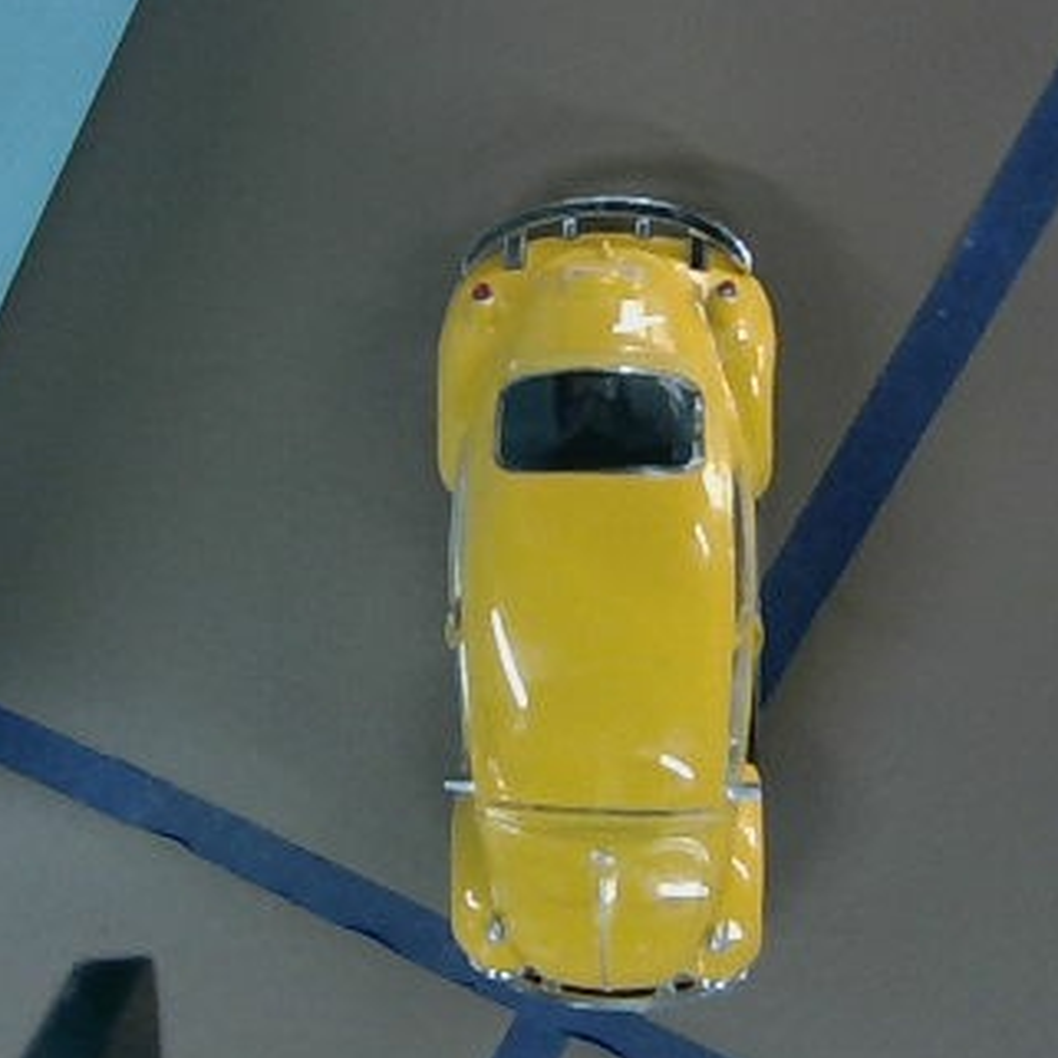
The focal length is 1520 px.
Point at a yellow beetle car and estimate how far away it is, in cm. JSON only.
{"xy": [608, 324], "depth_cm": 20.2}
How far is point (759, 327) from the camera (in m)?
0.209
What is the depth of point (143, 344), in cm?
23.7
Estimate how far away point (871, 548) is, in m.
0.232
